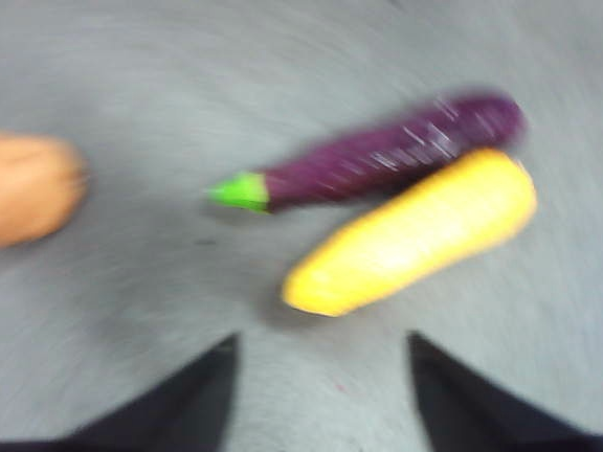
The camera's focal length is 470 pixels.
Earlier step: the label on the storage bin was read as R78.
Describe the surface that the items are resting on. A smooth grey surface
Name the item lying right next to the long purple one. The yellow corn-like item
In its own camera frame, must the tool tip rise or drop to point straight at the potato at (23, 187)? Up from the camera's view.
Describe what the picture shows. A purple eggplant-like item with a green tip lies beside a yellow corn-like item on a grey surface, with a rounded orange-brown item at the left edge and two dark gripper fingers at the bottom.
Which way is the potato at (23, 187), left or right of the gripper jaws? I'd say left.
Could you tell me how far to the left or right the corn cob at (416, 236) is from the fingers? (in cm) It comes to 4.6cm right.
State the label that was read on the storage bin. R78
